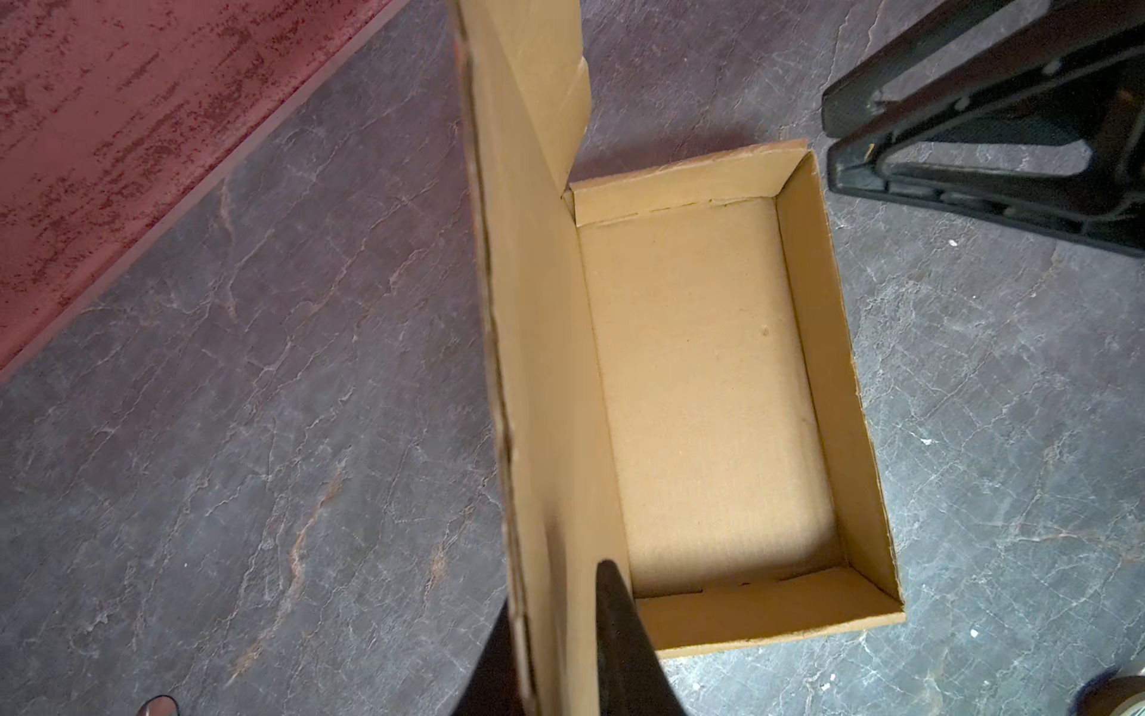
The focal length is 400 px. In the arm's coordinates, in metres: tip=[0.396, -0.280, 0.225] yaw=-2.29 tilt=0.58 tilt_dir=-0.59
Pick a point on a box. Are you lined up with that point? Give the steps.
Box: at (686, 456)
Spot straight below the gripper: (587, 458)
Error right in the picture ~ 0.072 m
Error up in the picture ~ 0.003 m
Picture right, in the arm's axes = (cos(yaw), sin(yaw)) = (cos(-2.29), sin(-2.29)) = (-0.659, -0.752)
Picture up, in the arm's axes = (-sin(yaw), cos(yaw)) = (0.752, -0.659)
Move = error right * picture right + error up * picture up = 0.072 * (-0.659, -0.752) + 0.003 * (0.752, -0.659) = (-0.045, -0.056) m
New position = tip + move = (0.396, -0.280) + (-0.045, -0.056) = (0.351, -0.336) m
Length of the move = sqrt((-0.045)**2 + (-0.056)**2) = 0.072 m
Lined up (within 0.02 m)? 0.072 >= 0.02, so no
